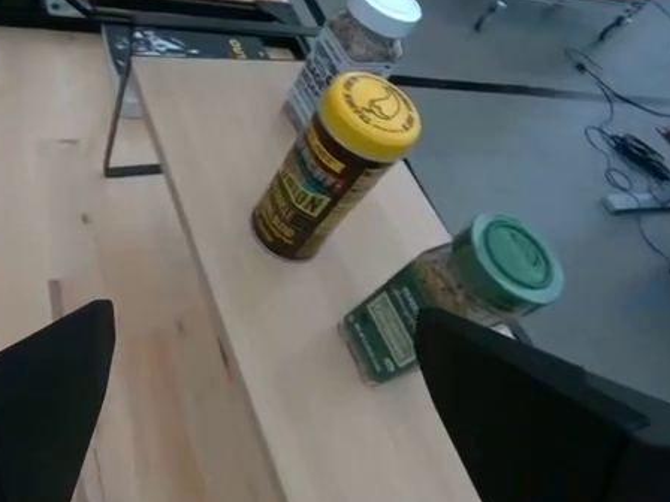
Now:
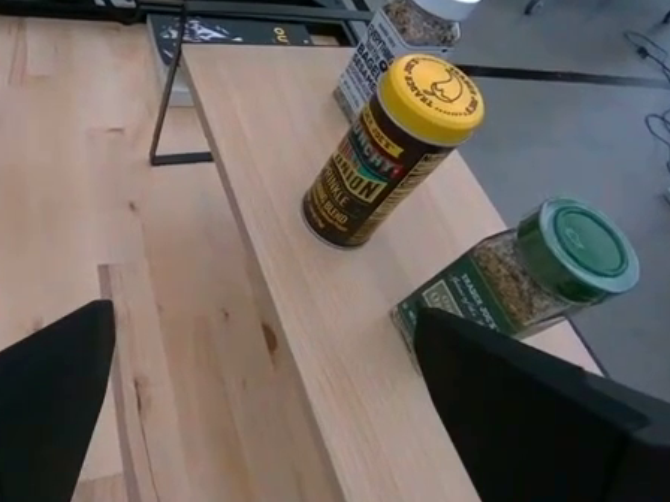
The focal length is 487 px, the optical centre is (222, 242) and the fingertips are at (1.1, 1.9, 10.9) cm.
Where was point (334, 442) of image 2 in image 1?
[281, 457]
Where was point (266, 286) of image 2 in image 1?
[215, 302]
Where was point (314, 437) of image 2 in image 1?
[262, 451]
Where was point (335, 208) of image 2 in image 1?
[282, 222]
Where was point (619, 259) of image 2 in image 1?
[546, 271]
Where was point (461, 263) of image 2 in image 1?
[402, 276]
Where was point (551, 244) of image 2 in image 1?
[481, 258]
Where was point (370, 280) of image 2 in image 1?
[317, 292]
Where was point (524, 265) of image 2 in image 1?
[458, 278]
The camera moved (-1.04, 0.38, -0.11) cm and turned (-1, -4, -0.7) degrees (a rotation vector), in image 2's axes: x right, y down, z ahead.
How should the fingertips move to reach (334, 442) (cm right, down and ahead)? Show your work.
Same point in image 1: (281, 457)
Lens distortion: small
Without the rotation = (281, 457) rotated by (1, 4, 0.7) degrees = (313, 450)
Disparity in x = 313 - 334 = -21 px
Pixels from centre = 313 - 222 = 91 px
Depth = (focal length · move right - pixels from centre · move ahead) / disparity = (487 · (-1.04) - 91 · (-0.11)) / (-21) = (-506.48 - (-10.01)) / (-21) = -496.47 / (-21) = 23.6 cm
Right of the camera = (x - centre x) · depth / focal length = (334 - 222) · 23.6 / 487 = 5.4 cm
Down from the camera = (y - centre y) · depth / focal length = (442 - 242) · 23.6 / 487 = 9.7 cm
Offset = (right, down, depth) - fingertips = (5.4, 9.7, 23.6) - (1.1, 1.9, 10.9) = (4.3, 7.8, 12.7) cm
If I closed now, would that point be between the fingertips? no
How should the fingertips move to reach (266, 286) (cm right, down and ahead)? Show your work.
Same point in image 1: (215, 302)
Lens distortion: small
Without the rotation = (215, 302) rotated by (1, 4, 0.7) degrees = (248, 294)
Disparity in x = 248 - 266 = -18 px
Pixels from centre = 248 - 222 = 26 px
Depth = (focal length · move right - pixels from centre · move ahead) / disparity = (487 · (-1.04) - 26 · (-0.11)) / (-18) = (-506.48 - (-2.86)) / (-18) = -503.62 / (-18) = 28.0 cm
Right of the camera = (x - centre x) · depth / focal length = (266 - 222) · 28.0 / 487 = 2.5 cm
Down from the camera = (y - centre y) · depth / focal length = (286 - 242) · 28.0 / 487 = 2.5 cm
Offset = (right, down, depth) - fingertips = (2.5, 2.5, 28.0) - (1.1, 1.9, 10.9) = (1.4, 0.6, 17.1) cm
If I closed now, would that point be between the fingertips? no
